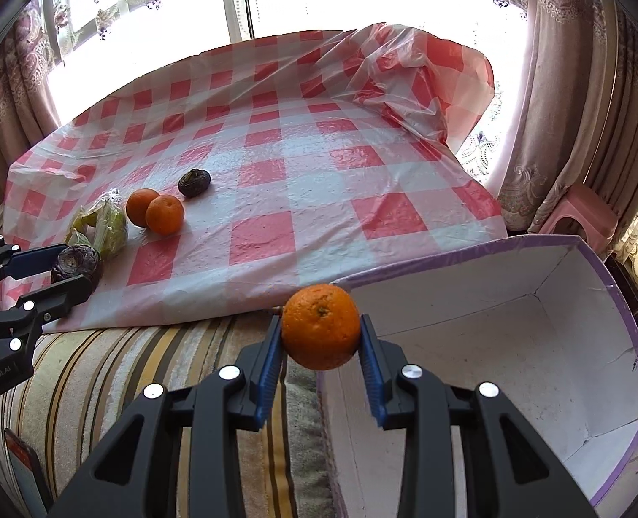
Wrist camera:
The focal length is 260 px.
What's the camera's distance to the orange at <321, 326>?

Around 10.0 centimeters.

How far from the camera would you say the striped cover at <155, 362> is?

Around 14.4 centimeters.

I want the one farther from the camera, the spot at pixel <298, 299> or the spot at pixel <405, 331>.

The spot at pixel <405, 331>.

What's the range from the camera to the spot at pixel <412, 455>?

Around 4.8 centimeters.

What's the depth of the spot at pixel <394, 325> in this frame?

Around 24.8 centimeters.

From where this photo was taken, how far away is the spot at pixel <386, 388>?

Around 7.3 centimeters.

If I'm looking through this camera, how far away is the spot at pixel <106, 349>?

Around 14.5 centimeters.

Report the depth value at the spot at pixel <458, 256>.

Around 18.7 centimeters.

